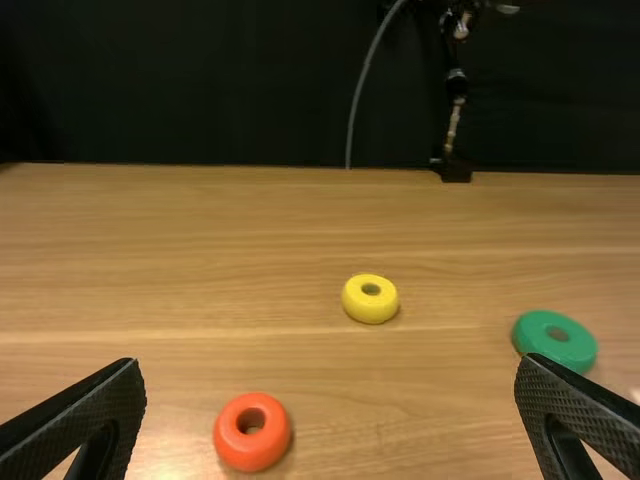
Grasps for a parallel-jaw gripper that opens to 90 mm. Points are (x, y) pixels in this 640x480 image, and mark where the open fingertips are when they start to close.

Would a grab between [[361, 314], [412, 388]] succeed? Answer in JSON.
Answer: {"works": false, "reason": "finger_hits_object"}

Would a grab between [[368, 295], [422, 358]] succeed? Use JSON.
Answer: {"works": false, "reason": "finger_hits_object"}

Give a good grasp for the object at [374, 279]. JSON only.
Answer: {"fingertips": [[328, 298], [409, 312]]}

